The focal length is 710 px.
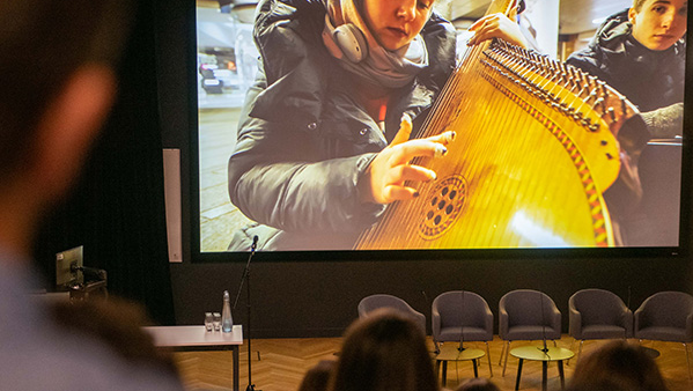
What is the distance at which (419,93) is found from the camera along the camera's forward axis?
7383 mm

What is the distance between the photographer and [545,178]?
7.40 m

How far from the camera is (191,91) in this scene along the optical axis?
7362 millimetres

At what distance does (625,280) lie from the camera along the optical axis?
775cm

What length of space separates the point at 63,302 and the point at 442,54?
7305mm

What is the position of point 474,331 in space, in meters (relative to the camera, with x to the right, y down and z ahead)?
(1.19, 1.26, 6.57)

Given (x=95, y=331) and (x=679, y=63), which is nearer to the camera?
(x=95, y=331)

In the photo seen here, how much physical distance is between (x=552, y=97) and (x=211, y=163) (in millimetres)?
3647

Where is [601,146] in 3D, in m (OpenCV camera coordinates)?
(2.70, -0.52, 7.41)

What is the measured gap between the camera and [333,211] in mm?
7414

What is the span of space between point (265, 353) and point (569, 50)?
445 cm

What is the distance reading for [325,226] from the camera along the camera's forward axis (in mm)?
7446

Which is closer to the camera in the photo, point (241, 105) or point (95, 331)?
point (95, 331)

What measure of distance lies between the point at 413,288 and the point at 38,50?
7.56 m

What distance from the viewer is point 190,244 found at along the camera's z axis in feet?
25.0

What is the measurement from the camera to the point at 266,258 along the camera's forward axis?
754 cm

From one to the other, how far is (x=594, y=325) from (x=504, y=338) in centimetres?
89

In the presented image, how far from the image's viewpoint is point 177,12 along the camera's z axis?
740cm

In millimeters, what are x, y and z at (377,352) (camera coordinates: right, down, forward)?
(73, 365, 1663)

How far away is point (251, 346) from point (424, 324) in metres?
1.82

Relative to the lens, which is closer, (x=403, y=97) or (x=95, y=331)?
(x=95, y=331)
